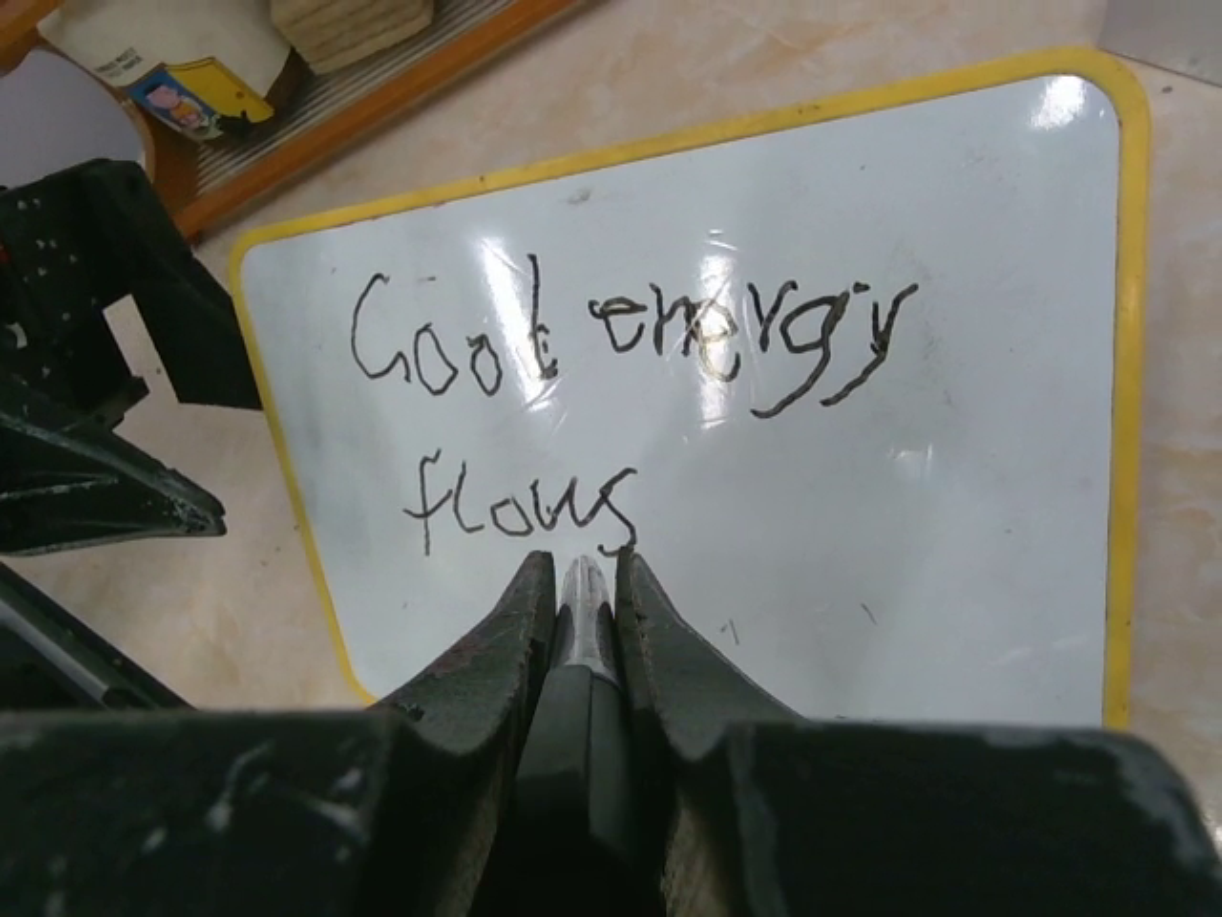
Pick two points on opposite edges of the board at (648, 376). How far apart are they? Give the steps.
True size ≈ 30.6 cm
Opposite edges: (256, 368), (1138, 388)
Size in the image = √((1138 − 256)² + (388 − 368)²) = 882 px
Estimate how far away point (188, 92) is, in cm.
50.9
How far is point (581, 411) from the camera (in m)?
0.254
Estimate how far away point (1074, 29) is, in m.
0.341
